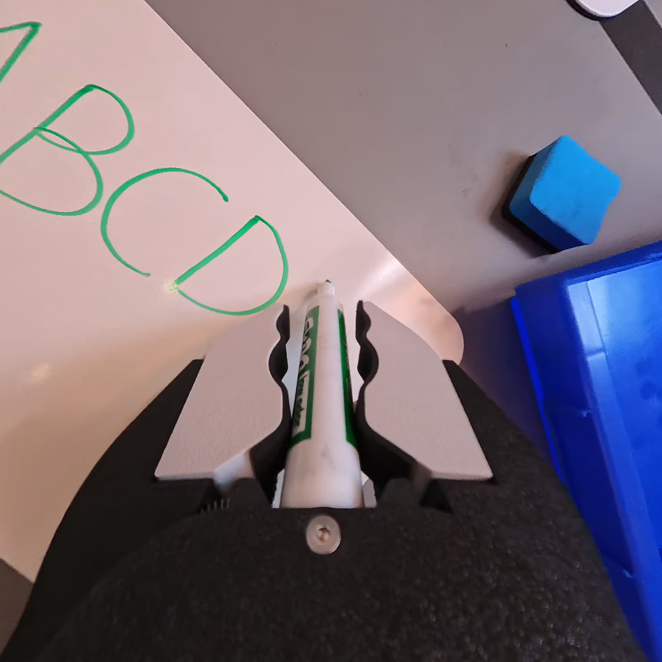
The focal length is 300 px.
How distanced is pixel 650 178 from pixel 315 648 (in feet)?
1.067

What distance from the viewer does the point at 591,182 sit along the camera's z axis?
0.583 feet

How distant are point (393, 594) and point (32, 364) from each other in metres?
0.173

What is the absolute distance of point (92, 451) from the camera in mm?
137

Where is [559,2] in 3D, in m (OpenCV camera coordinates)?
(0.156, -0.226, 0.202)

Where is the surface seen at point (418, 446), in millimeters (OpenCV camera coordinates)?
(20, 26, 69)

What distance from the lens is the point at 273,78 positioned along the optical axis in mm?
161

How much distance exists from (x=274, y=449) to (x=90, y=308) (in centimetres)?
12.8

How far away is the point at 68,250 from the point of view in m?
0.137

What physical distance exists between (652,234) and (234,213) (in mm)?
283

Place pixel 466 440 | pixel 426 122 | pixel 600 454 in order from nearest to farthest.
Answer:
pixel 466 440 → pixel 600 454 → pixel 426 122

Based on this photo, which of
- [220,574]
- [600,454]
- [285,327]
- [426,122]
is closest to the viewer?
[220,574]

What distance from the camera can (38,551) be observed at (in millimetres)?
132

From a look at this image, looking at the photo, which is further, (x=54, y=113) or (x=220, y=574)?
(x=54, y=113)

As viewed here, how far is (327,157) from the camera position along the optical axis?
0.544 ft

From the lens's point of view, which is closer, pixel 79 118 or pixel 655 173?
pixel 79 118

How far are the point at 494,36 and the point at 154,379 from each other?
292 mm

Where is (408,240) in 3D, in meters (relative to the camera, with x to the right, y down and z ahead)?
(0.046, -0.054, 0.175)

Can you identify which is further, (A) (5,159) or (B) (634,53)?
(B) (634,53)

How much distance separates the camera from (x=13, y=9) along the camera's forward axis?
0.134m

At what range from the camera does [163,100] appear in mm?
148

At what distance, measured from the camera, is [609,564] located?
147mm

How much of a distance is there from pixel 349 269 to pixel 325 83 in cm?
10.8
